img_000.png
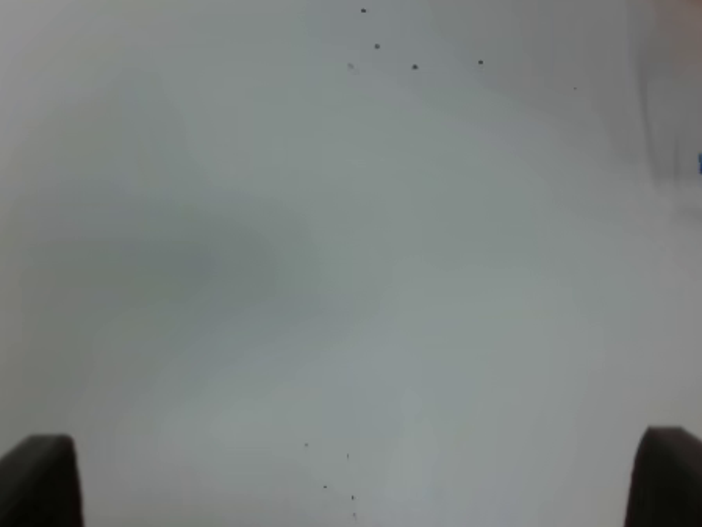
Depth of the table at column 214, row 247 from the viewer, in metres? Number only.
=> 0.419
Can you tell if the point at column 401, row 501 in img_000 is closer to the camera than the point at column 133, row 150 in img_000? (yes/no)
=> Yes.
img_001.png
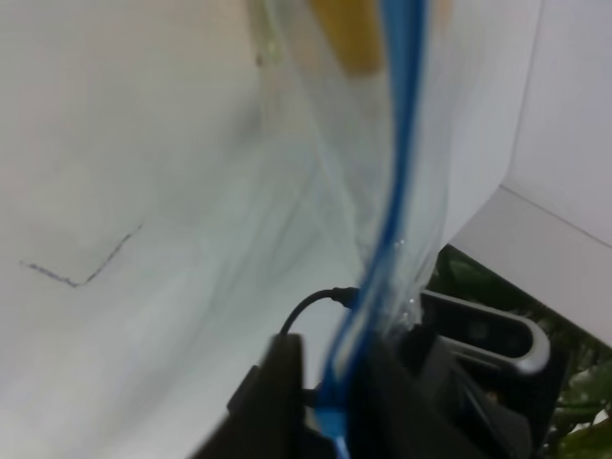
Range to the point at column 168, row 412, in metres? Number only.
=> 0.373
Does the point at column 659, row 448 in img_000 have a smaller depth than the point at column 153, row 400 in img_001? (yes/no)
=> Yes.
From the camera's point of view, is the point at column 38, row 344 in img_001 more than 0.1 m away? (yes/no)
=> Yes.
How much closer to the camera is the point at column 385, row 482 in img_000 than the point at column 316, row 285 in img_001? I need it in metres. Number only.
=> 0.058
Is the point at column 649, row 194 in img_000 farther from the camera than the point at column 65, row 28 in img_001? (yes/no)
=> Yes.
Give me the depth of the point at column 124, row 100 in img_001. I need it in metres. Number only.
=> 0.210
